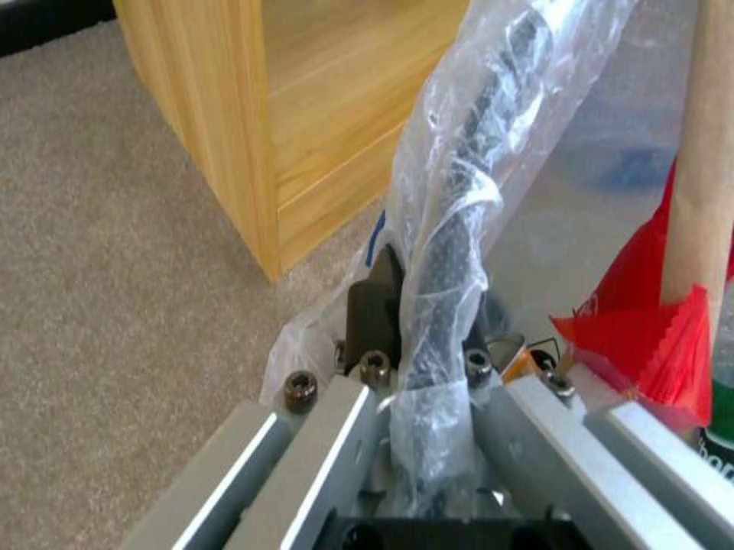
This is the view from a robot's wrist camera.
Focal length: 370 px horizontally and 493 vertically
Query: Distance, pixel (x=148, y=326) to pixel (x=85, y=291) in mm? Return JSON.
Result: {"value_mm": 87}
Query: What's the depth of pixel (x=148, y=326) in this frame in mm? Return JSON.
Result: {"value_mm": 436}
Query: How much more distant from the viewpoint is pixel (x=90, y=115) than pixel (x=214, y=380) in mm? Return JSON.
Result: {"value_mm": 154}
